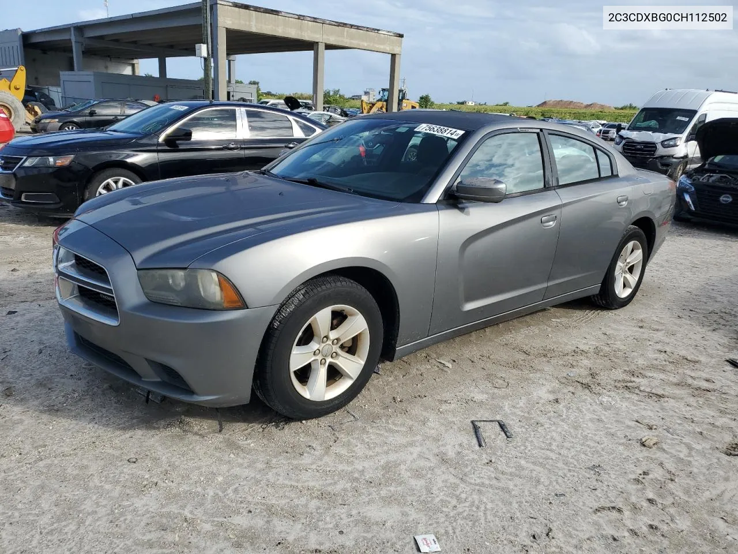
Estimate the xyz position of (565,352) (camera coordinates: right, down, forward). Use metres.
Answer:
(1.40, 0.54, 4.28)

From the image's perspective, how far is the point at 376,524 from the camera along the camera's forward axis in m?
2.40

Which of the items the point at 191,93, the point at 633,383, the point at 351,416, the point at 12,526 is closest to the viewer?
the point at 12,526

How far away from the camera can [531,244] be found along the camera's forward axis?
393cm

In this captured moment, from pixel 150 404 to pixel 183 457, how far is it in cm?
55

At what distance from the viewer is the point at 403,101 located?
3625 cm

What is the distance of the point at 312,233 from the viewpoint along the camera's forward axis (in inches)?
113

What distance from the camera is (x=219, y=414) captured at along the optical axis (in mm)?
3127

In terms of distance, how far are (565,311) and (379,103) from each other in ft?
106

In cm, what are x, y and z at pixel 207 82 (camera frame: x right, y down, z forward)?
(-598, -722, 2233)

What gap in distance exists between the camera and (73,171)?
6.77m

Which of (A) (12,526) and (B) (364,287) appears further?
(B) (364,287)

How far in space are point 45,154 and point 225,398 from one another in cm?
534

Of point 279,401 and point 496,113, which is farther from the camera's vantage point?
point 496,113

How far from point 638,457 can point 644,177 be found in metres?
2.97

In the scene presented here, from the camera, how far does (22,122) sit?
19.1 meters

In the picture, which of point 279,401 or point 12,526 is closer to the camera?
point 12,526

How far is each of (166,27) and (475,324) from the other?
103 feet

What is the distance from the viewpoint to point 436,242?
3354mm

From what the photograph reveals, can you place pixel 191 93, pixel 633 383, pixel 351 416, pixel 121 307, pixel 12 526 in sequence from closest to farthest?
pixel 12 526, pixel 121 307, pixel 351 416, pixel 633 383, pixel 191 93

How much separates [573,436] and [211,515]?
1.86m

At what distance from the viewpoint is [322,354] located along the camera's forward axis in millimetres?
3023

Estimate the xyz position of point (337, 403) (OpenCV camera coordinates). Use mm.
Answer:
(-164, 662, 3146)
